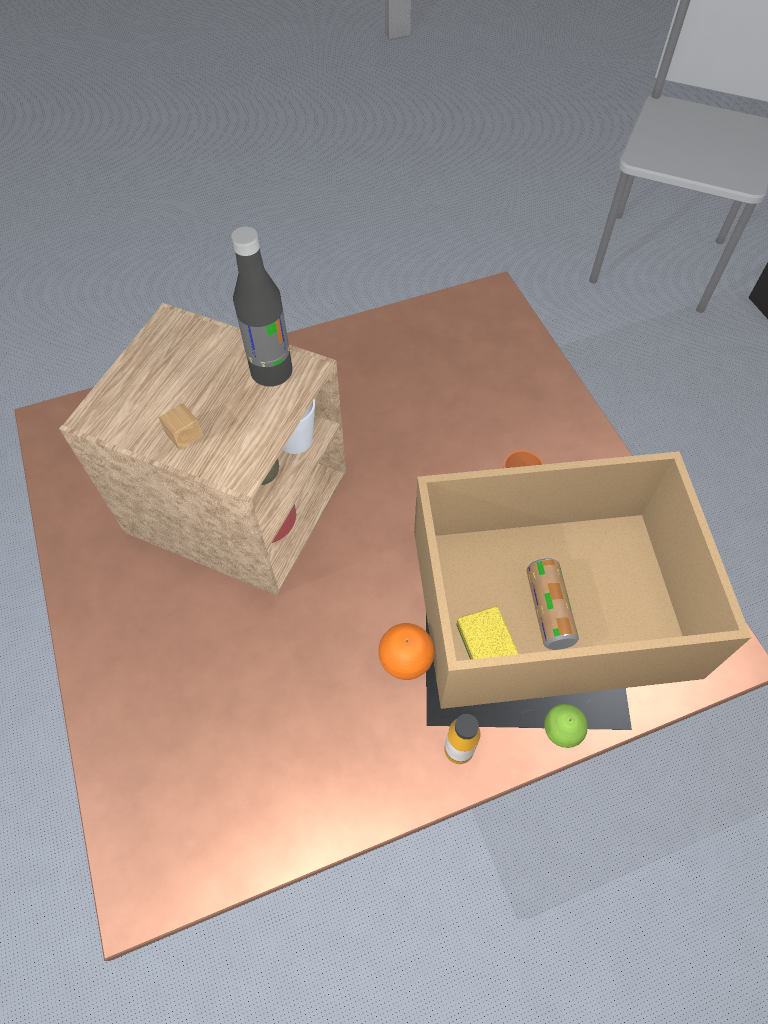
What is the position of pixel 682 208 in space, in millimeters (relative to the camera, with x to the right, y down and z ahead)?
(1147, -1166, 2848)

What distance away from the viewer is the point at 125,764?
1057mm

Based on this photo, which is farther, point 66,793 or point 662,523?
point 66,793

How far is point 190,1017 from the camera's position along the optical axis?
5.042 ft

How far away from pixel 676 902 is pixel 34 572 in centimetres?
181.4

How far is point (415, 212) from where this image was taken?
9.336 ft

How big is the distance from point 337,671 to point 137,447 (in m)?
0.439

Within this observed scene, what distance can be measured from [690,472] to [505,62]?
228.0cm

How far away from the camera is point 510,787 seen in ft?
3.406

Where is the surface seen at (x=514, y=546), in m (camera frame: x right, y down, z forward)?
(0.216, 0.057, 1.229)

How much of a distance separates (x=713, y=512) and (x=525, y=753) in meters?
1.369

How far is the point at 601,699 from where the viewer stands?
43.31 inches

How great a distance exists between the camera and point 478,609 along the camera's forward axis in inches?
46.14

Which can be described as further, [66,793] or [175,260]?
[175,260]

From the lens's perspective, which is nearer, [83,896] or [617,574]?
[617,574]

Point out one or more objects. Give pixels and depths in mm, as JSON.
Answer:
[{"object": "bottle", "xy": [260, 313], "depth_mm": 924}]

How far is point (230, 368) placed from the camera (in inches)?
41.68

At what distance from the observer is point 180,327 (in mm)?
1100
